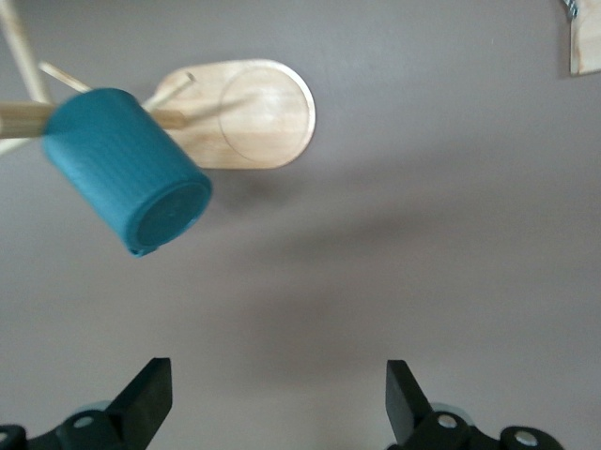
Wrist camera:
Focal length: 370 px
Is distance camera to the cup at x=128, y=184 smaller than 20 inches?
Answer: yep
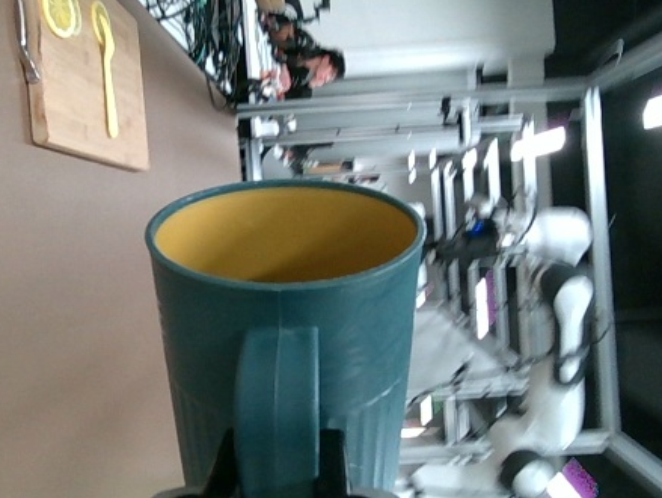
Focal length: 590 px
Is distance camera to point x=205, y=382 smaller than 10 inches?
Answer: yep
